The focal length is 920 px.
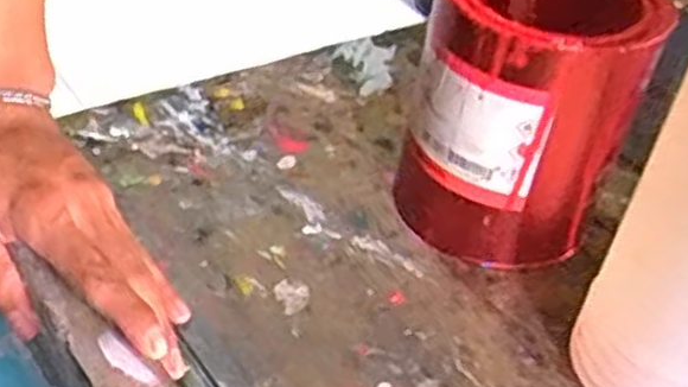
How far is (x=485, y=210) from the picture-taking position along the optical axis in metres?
0.486

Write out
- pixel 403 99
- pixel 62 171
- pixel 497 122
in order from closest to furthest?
pixel 62 171
pixel 497 122
pixel 403 99

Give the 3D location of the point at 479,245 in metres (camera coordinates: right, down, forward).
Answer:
(0.073, 0.028, 0.507)

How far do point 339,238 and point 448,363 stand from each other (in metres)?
0.096

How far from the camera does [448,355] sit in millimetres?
453

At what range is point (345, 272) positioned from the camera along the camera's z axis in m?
0.488

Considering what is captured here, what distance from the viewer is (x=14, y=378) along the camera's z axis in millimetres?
399

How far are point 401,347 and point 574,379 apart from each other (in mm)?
83

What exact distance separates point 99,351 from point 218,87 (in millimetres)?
274

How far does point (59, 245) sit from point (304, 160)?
0.661ft

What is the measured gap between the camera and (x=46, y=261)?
0.388m

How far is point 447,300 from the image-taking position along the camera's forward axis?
0.480m

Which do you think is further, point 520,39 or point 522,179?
point 522,179

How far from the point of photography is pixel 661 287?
40.5cm

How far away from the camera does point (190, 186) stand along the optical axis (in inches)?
20.47

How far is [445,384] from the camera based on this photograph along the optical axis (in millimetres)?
440

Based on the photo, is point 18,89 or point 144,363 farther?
point 18,89

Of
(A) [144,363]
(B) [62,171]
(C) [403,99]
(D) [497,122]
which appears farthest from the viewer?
(C) [403,99]

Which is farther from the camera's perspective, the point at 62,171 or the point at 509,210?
the point at 509,210

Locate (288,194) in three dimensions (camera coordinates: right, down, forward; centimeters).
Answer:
(-3.2, 0.0, 52.5)

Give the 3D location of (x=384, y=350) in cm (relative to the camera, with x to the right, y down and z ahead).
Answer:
(2.0, 7.6, 44.9)

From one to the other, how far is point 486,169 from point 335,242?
0.092 meters

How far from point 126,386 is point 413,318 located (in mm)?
165
